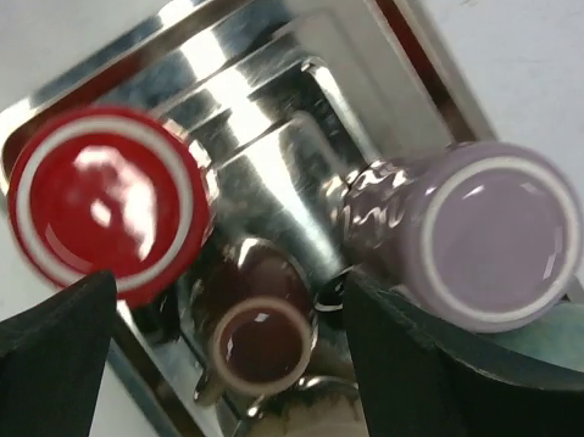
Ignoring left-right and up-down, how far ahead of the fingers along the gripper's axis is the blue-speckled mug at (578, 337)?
0.7 in
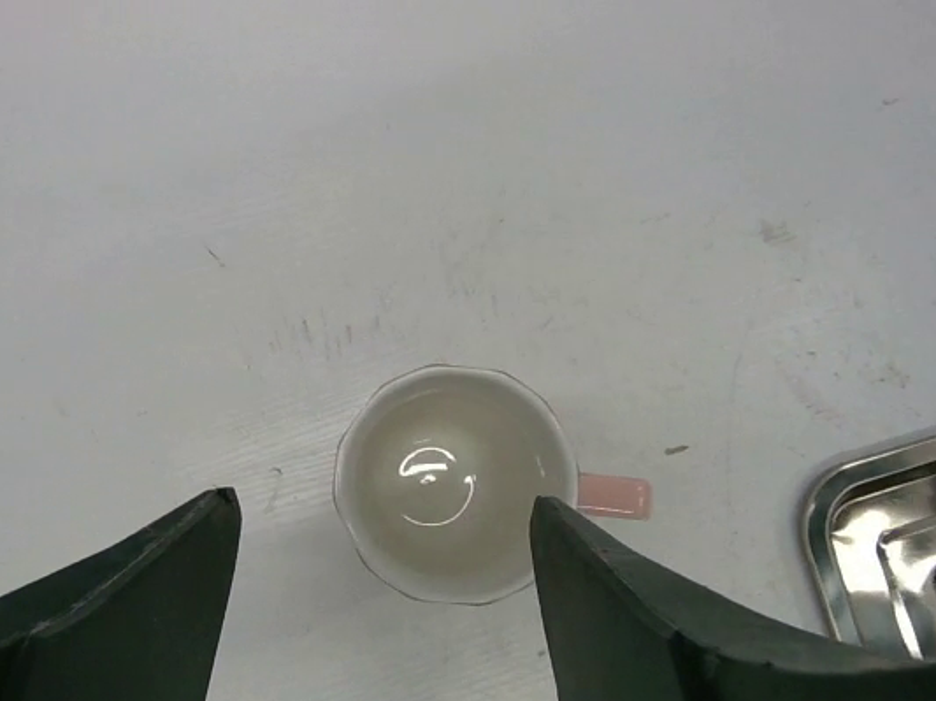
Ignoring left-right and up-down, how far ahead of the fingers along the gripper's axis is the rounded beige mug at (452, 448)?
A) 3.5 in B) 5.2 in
B
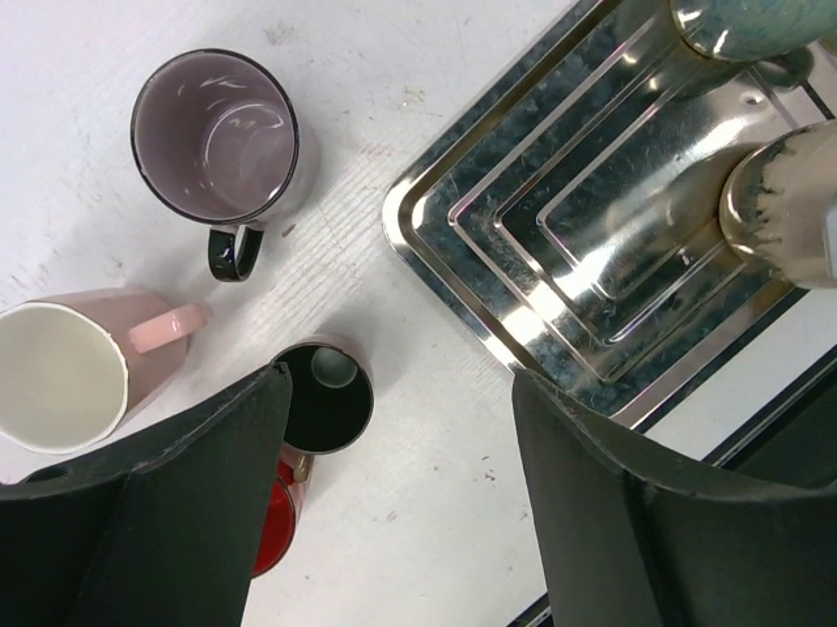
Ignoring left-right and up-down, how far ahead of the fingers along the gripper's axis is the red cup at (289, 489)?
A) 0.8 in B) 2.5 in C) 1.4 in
C
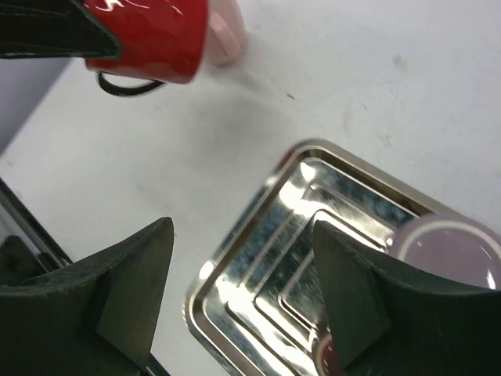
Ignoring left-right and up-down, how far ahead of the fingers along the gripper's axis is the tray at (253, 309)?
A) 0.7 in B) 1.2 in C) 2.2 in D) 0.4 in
B
